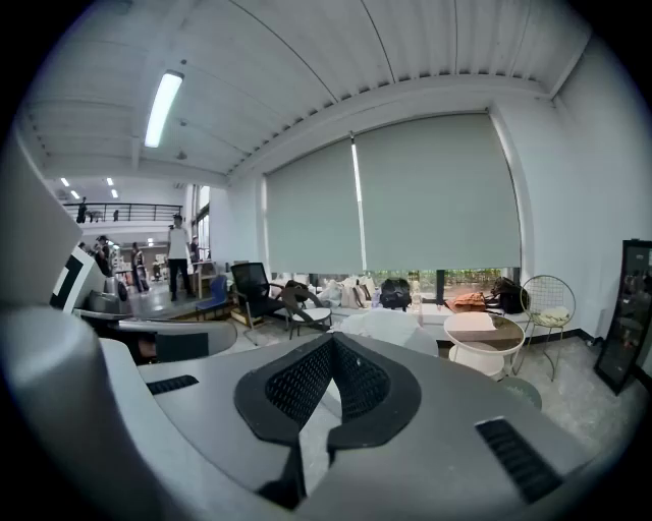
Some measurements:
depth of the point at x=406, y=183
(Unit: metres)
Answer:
Somewhere near 1.450 m.
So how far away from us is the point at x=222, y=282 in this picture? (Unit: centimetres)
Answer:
Depth: 202.6 cm.
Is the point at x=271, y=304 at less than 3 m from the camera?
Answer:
Yes.
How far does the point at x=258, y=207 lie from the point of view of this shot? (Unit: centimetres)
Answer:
Estimated at 246.8 cm.
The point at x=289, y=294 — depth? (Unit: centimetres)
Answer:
I'd estimate 167.2 cm.
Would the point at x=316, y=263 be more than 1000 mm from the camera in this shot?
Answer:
Yes.
